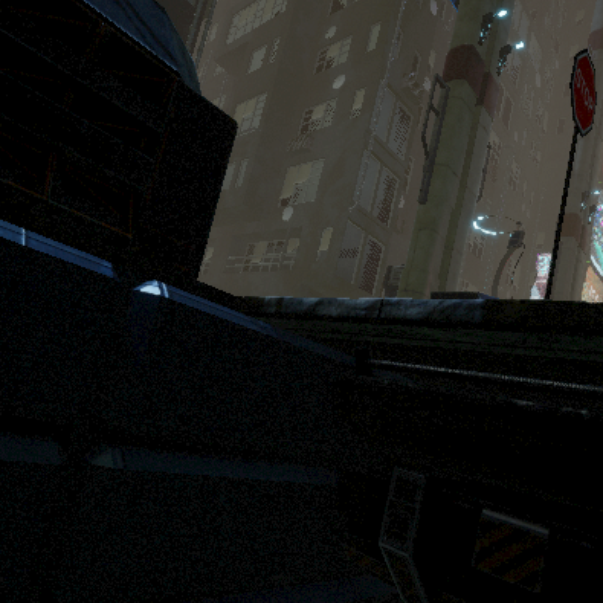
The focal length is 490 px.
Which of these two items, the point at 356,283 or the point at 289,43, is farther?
the point at 289,43

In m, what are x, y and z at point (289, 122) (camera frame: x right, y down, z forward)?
(-0.54, -7.94, 22.94)

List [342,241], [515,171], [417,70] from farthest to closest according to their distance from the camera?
[515,171], [417,70], [342,241]

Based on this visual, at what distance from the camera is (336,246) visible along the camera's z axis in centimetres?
1861

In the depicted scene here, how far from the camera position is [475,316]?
2.32 meters

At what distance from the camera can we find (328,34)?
23176 millimetres

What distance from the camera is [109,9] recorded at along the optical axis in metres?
3.12

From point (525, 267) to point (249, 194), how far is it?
23.1 meters

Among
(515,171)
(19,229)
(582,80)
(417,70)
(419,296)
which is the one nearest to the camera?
(19,229)

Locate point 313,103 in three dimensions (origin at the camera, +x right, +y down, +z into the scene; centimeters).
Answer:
(55, -861, 2245)

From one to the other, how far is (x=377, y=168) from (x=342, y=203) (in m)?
2.59

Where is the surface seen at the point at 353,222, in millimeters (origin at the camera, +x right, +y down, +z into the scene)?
(2010, -2954, 19168)

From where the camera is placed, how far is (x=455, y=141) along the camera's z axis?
1375cm

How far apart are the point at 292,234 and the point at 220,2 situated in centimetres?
1982

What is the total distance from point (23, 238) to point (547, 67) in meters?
43.2

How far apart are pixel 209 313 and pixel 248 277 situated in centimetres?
1900

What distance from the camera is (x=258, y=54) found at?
24331 mm

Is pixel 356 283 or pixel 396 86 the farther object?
pixel 396 86

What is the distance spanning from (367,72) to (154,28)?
62.1 ft

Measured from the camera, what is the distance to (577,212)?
21.5 metres

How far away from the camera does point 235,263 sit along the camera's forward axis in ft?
77.9

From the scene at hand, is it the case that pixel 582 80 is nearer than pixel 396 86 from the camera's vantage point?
Yes

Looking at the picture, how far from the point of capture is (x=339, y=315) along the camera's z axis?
291 cm
